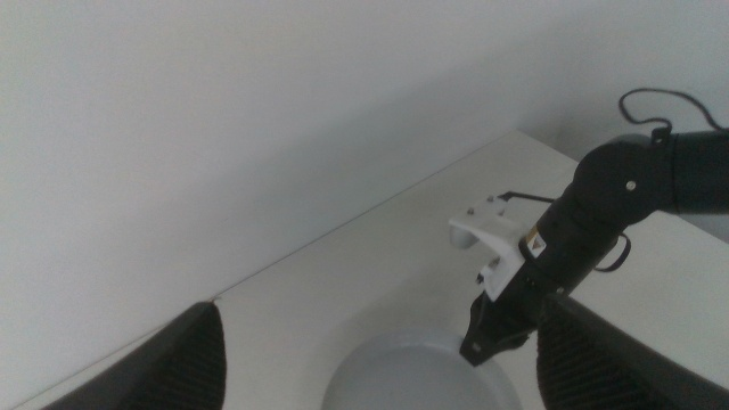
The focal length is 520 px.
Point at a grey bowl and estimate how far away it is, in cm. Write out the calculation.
Location: (416, 376)
Edge pixels: (336, 369), (500, 369)
Apparent span = 500 - 336 = 164 px
Physical span: about 18.7 cm
Distance = focal length * physical span / apparent span = 520 * 18.7 / 164 = 59.3 cm
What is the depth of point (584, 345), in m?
0.096
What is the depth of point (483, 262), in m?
0.714
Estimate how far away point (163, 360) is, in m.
0.090
